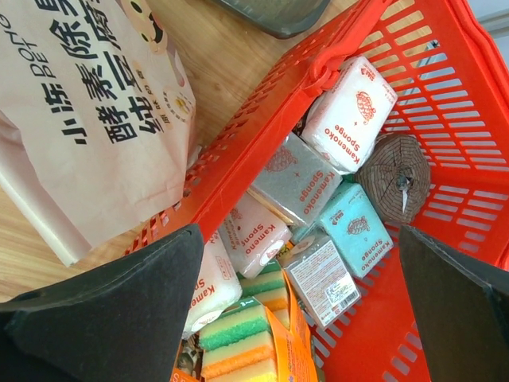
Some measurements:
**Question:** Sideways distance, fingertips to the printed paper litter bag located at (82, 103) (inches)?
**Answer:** Left: 4.3 inches.

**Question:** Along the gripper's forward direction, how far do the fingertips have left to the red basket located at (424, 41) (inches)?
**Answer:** 9.3 inches.

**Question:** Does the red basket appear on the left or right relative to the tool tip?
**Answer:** Right.

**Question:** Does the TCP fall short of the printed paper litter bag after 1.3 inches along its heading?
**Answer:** Yes.

